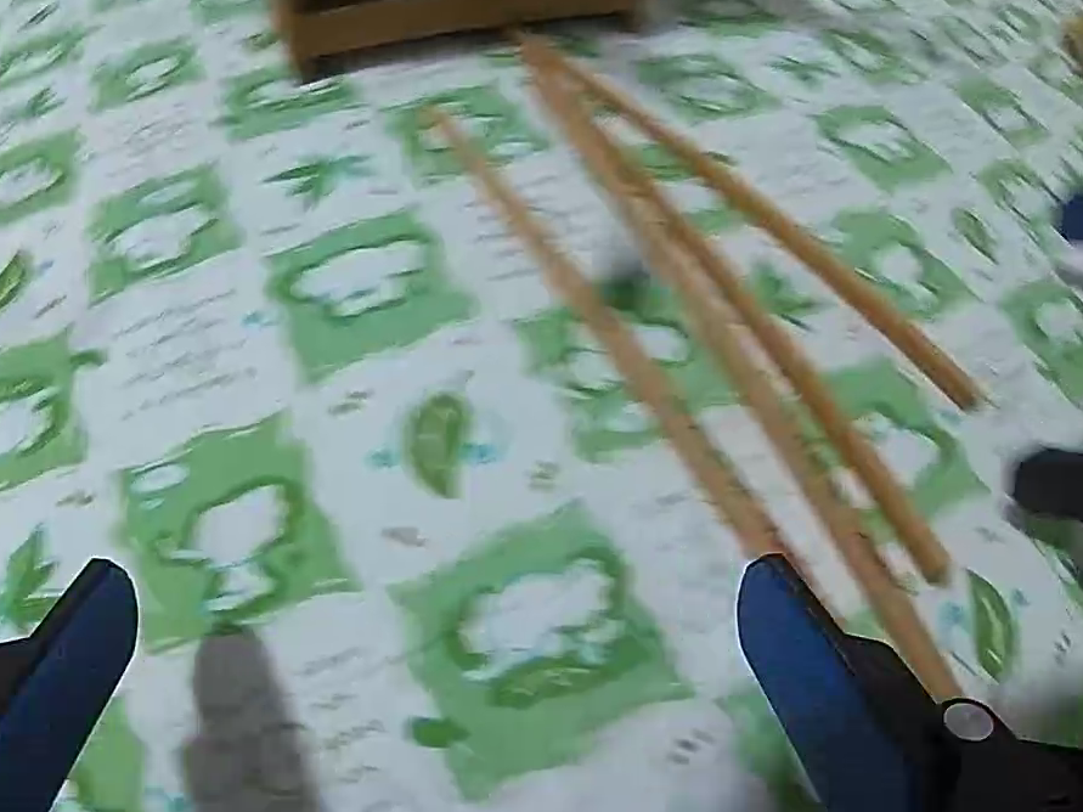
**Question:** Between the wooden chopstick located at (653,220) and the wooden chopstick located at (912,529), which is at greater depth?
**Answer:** The wooden chopstick located at (653,220).

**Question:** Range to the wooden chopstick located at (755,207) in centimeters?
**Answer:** Roughly 19.7 cm.

